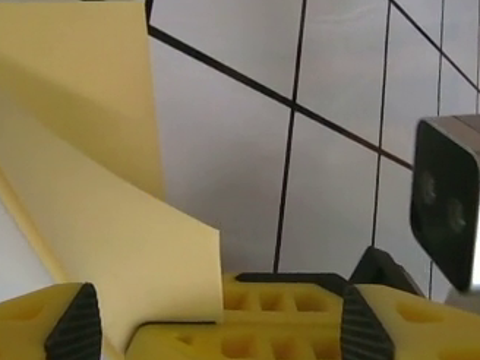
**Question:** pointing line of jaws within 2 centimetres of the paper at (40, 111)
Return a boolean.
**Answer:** False

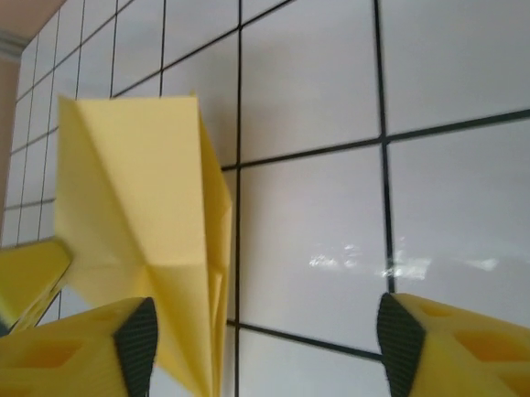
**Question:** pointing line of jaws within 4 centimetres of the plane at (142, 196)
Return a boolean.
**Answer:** False

